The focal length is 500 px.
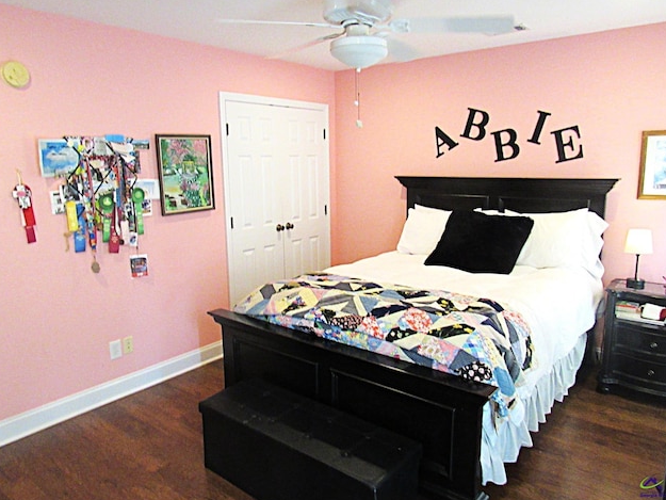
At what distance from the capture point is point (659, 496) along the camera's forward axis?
2254 mm

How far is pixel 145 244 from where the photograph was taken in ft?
11.2

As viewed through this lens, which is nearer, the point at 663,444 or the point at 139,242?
the point at 663,444

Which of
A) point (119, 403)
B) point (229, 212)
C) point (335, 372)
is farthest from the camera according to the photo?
point (229, 212)

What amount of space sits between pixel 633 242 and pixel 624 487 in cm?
156

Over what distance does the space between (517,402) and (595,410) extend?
3.74 ft

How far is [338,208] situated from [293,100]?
47.2 inches

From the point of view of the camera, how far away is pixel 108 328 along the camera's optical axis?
10.8ft

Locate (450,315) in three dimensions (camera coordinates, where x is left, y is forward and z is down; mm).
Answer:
(-558, 2379, 309)

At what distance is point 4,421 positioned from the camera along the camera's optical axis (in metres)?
2.83

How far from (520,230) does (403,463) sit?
6.66 ft

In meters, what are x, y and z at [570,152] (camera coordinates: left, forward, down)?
(-1.75, 3.68, -0.71)

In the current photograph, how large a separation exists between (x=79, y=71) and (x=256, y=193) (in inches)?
62.3

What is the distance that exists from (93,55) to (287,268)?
2.28 meters

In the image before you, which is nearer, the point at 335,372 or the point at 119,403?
the point at 335,372

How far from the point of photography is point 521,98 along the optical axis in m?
3.83

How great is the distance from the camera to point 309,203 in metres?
4.71

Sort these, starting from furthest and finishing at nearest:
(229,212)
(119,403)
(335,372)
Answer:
(229,212)
(119,403)
(335,372)

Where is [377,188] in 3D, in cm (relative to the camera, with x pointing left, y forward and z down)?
(-43, 477, -59)

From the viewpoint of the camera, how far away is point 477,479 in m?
2.16

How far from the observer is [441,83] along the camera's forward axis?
4.20 m

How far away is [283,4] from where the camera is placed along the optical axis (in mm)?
2709

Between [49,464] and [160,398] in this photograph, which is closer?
[49,464]
